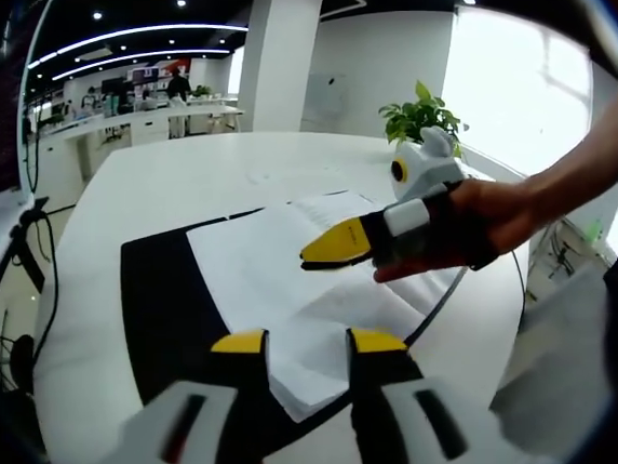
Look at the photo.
From where the picture was taken, the point at (316, 305) is about 23.9 cm away.
The camera's distance to the point at (444, 142) comes out to 18.5 cm.
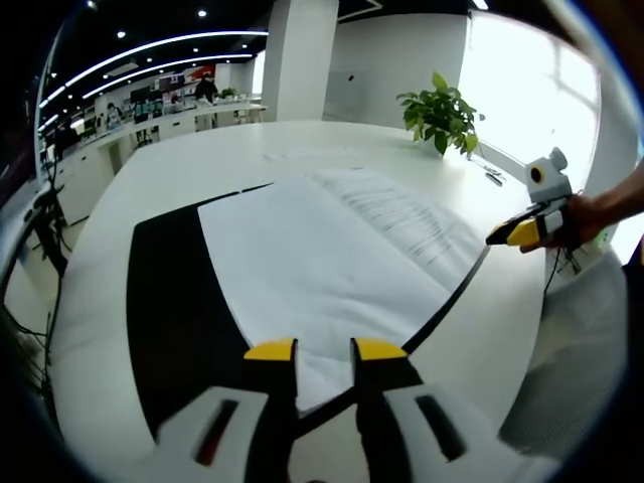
From where the picture was taken, the point at (401, 215) is about 29.8 cm away.
The camera's distance to the point at (362, 329) comes out to 16.0 cm.
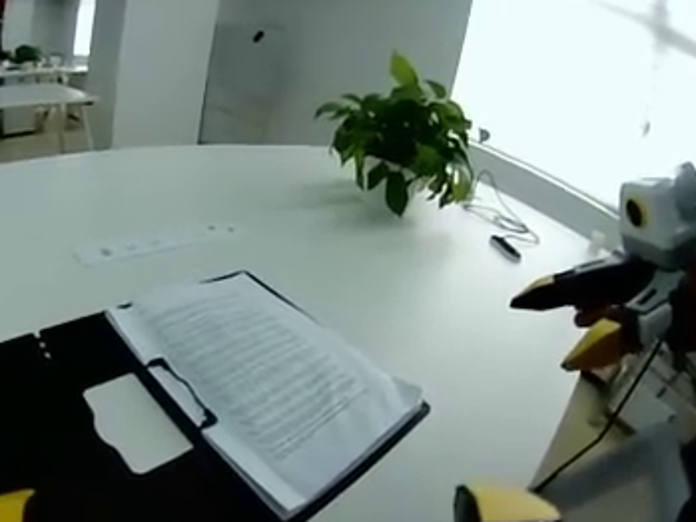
From where the picture was taken, the point at (385, 100) is about 96.2 cm away.
The camera's distance to the point at (443, 4) comes out to 236.0 cm.
